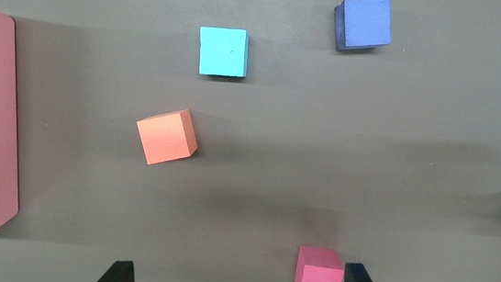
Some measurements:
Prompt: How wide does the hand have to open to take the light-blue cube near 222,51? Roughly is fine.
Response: 59 mm

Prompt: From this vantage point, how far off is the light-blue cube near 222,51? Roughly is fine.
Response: 453 mm

